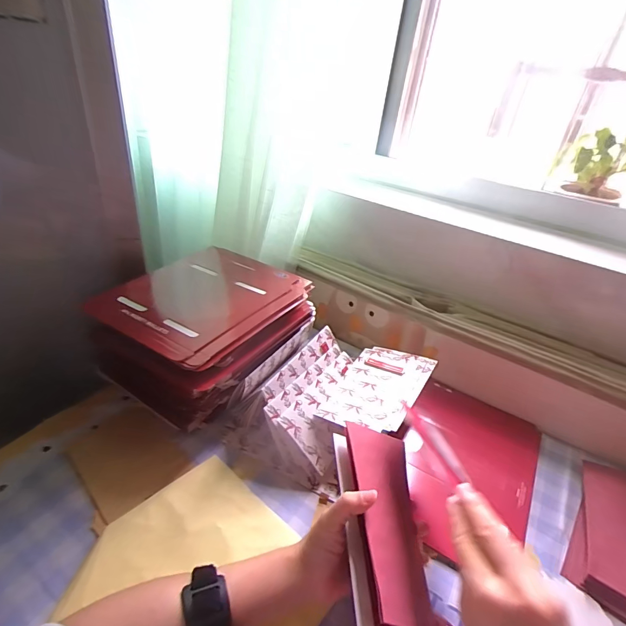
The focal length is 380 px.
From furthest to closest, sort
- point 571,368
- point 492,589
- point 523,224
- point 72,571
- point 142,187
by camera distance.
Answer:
1. point 142,187
2. point 523,224
3. point 571,368
4. point 72,571
5. point 492,589

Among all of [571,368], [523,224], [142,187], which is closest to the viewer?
[571,368]

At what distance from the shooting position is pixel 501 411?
61.1 cm

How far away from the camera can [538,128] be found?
2.898 feet

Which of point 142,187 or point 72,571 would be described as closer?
point 72,571

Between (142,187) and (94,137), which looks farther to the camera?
(142,187)

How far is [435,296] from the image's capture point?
686 mm

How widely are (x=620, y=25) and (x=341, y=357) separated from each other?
2.820ft

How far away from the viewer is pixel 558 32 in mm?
837

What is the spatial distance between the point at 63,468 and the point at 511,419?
2.049ft

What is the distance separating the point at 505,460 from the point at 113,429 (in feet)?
1.74

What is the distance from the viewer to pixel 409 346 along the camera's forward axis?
26.08 inches

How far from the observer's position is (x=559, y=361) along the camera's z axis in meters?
0.56

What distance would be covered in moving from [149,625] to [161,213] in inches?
31.60

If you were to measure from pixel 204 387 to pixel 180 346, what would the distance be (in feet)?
0.20

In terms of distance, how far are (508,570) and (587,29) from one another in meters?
1.02

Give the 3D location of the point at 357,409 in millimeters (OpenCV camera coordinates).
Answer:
(56, 123, 490)

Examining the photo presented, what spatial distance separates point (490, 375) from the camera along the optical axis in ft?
2.01

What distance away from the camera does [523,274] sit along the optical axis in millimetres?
912

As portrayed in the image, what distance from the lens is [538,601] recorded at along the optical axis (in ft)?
0.78

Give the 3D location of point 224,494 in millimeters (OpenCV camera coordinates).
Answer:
(-105, 213, 442)

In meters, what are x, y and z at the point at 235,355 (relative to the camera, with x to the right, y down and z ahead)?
(-0.098, 0.054, 0.480)

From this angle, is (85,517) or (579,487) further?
(579,487)
